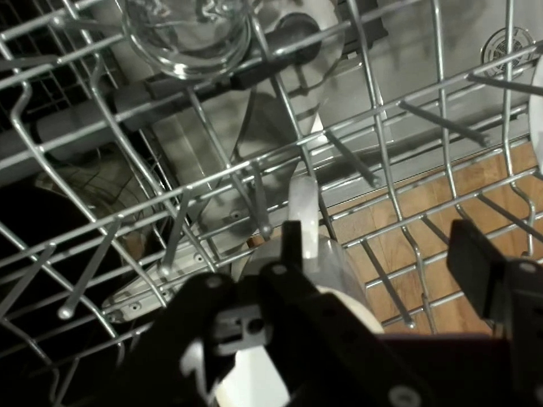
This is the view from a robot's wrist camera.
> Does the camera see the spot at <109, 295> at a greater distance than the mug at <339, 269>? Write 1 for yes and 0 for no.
1
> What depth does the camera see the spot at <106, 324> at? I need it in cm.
Close to 28.2 centimeters.
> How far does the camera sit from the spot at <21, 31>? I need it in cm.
22.0 centimeters.
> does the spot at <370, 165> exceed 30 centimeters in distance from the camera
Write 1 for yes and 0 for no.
1
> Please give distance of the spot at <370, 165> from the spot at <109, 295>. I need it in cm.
Close to 47.4 centimeters.
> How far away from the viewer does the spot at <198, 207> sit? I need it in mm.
271 millimeters from the camera.
